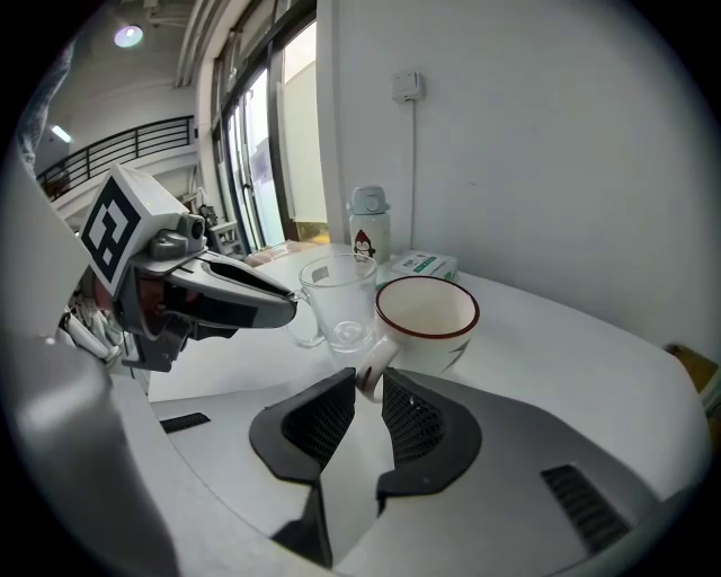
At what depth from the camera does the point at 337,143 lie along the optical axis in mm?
510

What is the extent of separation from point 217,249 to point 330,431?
320.0 centimetres

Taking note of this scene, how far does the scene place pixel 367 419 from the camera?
0.425 feet

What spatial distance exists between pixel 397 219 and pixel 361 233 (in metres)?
0.26

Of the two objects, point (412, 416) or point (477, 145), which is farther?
point (477, 145)

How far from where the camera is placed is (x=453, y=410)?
0.190ft

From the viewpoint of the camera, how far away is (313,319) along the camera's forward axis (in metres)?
0.26

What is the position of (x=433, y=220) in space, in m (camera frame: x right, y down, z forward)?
(0.197, -0.194, 0.461)

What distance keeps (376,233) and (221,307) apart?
0.28m

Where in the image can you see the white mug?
(426, 320)

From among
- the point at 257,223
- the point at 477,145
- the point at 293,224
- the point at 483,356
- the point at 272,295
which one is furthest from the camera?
the point at 257,223

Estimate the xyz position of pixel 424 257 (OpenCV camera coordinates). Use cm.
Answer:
(10.9, -5.4, 30.6)

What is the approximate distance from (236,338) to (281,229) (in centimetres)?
162.6

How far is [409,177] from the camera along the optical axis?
1.459 ft

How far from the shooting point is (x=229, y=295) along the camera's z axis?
99mm

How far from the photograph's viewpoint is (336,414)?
81 millimetres

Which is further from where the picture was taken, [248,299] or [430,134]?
[430,134]

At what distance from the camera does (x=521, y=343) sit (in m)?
0.18
